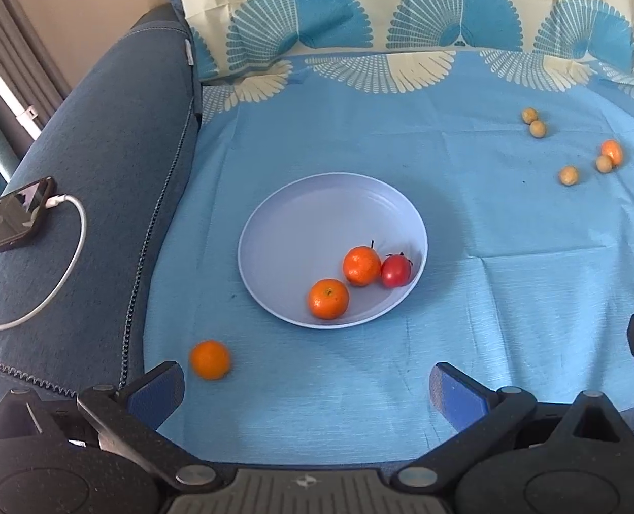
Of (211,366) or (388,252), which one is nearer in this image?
(211,366)

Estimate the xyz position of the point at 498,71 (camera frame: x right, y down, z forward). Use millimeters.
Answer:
(319, -329, 553)

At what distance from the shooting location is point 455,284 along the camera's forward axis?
366 millimetres

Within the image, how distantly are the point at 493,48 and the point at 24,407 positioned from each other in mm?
789

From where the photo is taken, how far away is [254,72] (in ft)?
2.044

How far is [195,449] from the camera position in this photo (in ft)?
0.983

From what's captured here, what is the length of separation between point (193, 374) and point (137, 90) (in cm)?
38.7

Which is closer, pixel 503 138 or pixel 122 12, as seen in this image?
pixel 503 138

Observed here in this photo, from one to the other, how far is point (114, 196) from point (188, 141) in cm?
21.9

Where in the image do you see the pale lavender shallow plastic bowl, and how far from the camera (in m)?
(300, 220), 0.427 m

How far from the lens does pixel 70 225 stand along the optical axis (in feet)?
0.995

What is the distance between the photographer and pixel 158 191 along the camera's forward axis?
0.451m

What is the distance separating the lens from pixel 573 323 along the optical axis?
0.314 meters

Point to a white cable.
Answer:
[84, 230]

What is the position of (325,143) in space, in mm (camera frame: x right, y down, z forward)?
(12, -158, 508)

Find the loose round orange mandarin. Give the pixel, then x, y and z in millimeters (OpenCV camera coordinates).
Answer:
[210, 360], at (-97, 93, 326)

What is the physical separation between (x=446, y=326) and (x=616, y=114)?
502 mm

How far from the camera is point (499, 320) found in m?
0.332

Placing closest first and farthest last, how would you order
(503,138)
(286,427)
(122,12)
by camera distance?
(286,427)
(503,138)
(122,12)

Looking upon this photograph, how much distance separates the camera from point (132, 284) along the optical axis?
37.4cm
